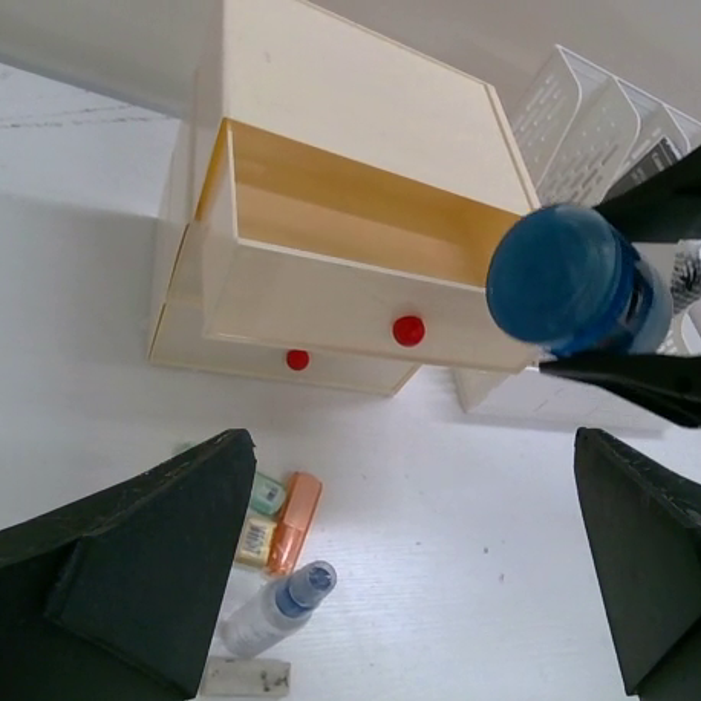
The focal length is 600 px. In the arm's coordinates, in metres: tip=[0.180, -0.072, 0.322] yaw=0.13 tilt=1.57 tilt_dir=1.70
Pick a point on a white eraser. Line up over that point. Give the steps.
White eraser: at (230, 677)
Where the gripper would land: (171, 689)
Error right in the image ≈ 0.033 m
Error up in the image ≈ 0.009 m
Image right, in the arm's axes = (cos(yaw), sin(yaw)) = (cos(0.13), sin(0.13)) = (0.992, 0.130)
Image up, in the arm's axes = (-sin(yaw), cos(yaw)) = (-0.130, 0.992)
Move = error right · image right + error up · image up = 0.033 · (0.992, 0.130) + 0.009 · (-0.130, 0.992) = (0.032, 0.013) m
New position = tip + move = (0.180, -0.072) + (0.032, 0.013) = (0.212, -0.059) m
Distance to move = √(0.032² + 0.013²) = 0.035 m
Already lined up (within 0.02 m)? 0.035 ≥ 0.02, so no
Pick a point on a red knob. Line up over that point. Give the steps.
Red knob: at (409, 328)
Where the gripper would land: (171, 689)
Error right in the image ≈ 0.056 m
Error up in the image ≈ 0.159 m
Image right, in the arm's axes = (cos(yaw), sin(yaw)) = (cos(0.13), sin(0.13)) = (0.992, 0.130)
Image up, in the arm's axes = (-sin(yaw), cos(yaw)) = (-0.130, 0.992)
Move = error right · image right + error up · image up = 0.056 · (0.992, 0.130) + 0.159 · (-0.130, 0.992) = (0.035, 0.165) m
New position = tip + move = (0.180, -0.072) + (0.035, 0.165) = (0.215, 0.093) m
Distance to move = √(0.035² + 0.165²) = 0.169 m
Already lined up (within 0.02 m)? 0.169 ≥ 0.02, so no
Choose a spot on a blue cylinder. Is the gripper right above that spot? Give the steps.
Blue cylinder: at (573, 290)
Where the gripper would land: (171, 689)
Error right in the image ≈ 0.079 m
Error up in the image ≈ 0.103 m
Image right, in the arm's axes = (cos(yaw), sin(yaw)) = (cos(0.13), sin(0.13)) = (0.992, 0.130)
Image up, in the arm's axes = (-sin(yaw), cos(yaw)) = (-0.130, 0.992)
Move = error right · image right + error up · image up = 0.079 · (0.992, 0.130) + 0.103 · (-0.130, 0.992) = (0.065, 0.112) m
New position = tip + move = (0.180, -0.072) + (0.065, 0.112) = (0.245, 0.040) m
Distance to move = √(0.065² + 0.112²) = 0.129 m
Lined up (within 0.02 m)? 0.129 ≥ 0.02, so no
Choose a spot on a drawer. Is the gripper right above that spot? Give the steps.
Drawer: at (178, 345)
Where the gripper would land: (171, 689)
Error right in the image ≈ -0.060 m
Error up in the image ≈ 0.230 m
Image right, in the arm's axes = (cos(yaw), sin(yaw)) = (cos(0.13), sin(0.13)) = (0.992, 0.130)
Image up, in the arm's axes = (-sin(yaw), cos(yaw)) = (-0.130, 0.992)
Move = error right · image right + error up · image up = -0.060 · (0.992, 0.130) + 0.230 · (-0.130, 0.992) = (-0.089, 0.220) m
New position = tip + move = (0.180, -0.072) + (-0.089, 0.220) = (0.091, 0.148) m
Distance to move = √((-0.089)² + 0.220²) = 0.237 m
Lined up (within 0.02 m)? 0.237 ≥ 0.02, so no
